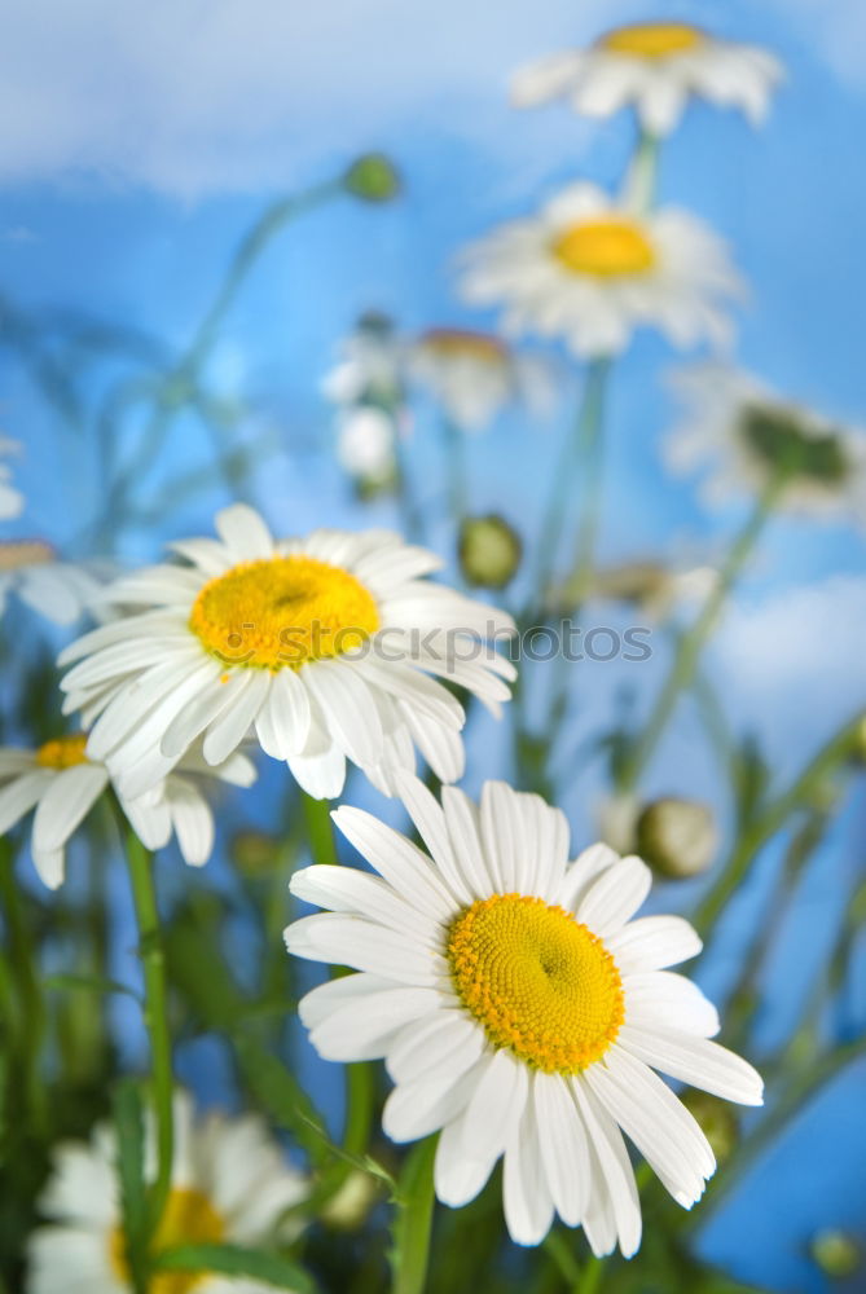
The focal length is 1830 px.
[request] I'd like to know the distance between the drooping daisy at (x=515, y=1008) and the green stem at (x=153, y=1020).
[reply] 5.5 cm
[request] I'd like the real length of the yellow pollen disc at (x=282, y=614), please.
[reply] 2.2 cm
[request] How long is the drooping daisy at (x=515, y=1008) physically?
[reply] 5.5 cm
